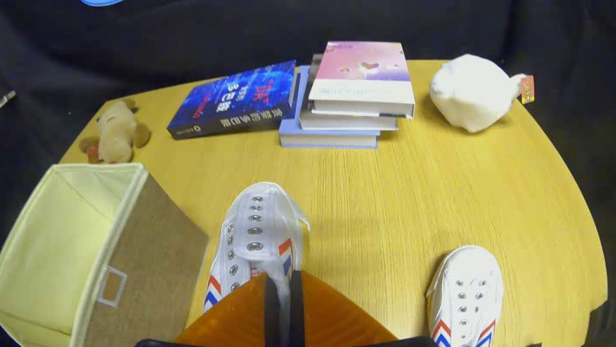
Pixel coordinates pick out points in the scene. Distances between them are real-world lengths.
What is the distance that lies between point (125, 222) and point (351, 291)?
25.6cm

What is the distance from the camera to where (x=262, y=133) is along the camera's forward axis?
1.744 feet

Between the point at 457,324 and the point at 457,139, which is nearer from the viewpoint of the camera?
the point at 457,324

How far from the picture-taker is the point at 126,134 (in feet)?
1.752

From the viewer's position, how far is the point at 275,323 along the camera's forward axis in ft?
0.308

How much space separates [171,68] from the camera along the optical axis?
0.742 meters

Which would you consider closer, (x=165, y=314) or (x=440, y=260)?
(x=165, y=314)

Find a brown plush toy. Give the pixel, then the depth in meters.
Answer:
(117, 132), 0.522 meters

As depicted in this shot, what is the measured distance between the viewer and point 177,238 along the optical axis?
0.294 m

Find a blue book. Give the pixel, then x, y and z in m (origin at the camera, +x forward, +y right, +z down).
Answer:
[236,98], at (0.524, -0.139, -0.167)

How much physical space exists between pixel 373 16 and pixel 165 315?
83.9 cm

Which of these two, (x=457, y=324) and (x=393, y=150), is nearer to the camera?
(x=457, y=324)

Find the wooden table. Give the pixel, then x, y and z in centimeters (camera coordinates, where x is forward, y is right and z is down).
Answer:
[418, 195], at (38.6, 15.9, 3.7)

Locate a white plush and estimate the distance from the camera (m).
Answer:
[473, 92], 0.388 m

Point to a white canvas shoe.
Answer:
(256, 234)

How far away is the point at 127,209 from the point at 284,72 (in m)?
0.446

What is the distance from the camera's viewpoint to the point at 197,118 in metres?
0.514

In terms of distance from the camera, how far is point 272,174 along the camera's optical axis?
454 millimetres

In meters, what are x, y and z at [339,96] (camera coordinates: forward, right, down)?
(0.418, 0.049, -0.133)

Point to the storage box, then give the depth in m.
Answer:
(98, 265), 0.172 m

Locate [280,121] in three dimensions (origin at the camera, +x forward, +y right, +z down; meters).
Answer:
(0.500, -0.049, -0.106)

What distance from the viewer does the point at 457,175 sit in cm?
39.8

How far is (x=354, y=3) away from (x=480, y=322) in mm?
785
